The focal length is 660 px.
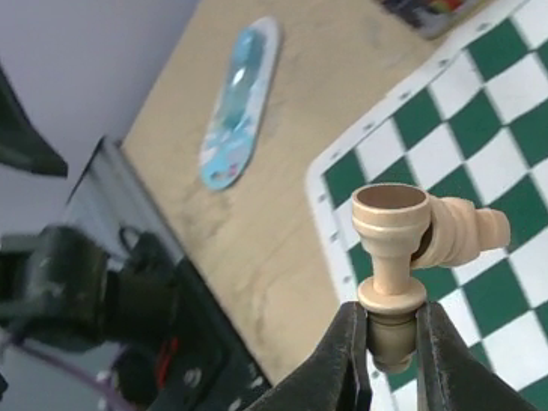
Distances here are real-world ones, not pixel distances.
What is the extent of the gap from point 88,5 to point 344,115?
35.9cm

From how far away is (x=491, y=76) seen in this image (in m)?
0.41

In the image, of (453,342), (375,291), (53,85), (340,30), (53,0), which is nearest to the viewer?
(453,342)

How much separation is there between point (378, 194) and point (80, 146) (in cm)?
73.7

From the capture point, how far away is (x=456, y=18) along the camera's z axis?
450 mm

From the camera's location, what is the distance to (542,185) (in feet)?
1.19

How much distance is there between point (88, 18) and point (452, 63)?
450 millimetres

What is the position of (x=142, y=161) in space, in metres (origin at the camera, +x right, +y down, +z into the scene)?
(-0.138, -0.046, 0.755)

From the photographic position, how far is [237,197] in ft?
1.96

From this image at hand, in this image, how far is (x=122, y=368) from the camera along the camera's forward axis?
613 mm

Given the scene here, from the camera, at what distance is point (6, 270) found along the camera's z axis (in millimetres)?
523

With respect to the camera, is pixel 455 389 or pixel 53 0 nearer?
pixel 455 389

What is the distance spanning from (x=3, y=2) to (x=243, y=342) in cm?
42.7

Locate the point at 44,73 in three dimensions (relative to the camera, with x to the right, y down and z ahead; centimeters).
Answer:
(-23.8, -14.0, 76.6)

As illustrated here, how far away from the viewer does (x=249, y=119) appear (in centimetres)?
61.1

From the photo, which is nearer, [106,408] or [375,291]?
[375,291]

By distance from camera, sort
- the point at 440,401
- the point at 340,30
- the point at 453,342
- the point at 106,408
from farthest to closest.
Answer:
the point at 106,408 → the point at 340,30 → the point at 453,342 → the point at 440,401

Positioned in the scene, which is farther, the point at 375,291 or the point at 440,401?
the point at 375,291

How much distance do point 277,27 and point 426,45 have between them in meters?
0.19

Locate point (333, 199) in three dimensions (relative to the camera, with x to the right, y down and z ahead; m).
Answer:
(0.047, -0.004, 0.499)

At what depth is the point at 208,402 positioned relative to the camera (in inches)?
21.26

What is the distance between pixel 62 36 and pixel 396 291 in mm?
688

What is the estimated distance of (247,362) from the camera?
1.704 feet
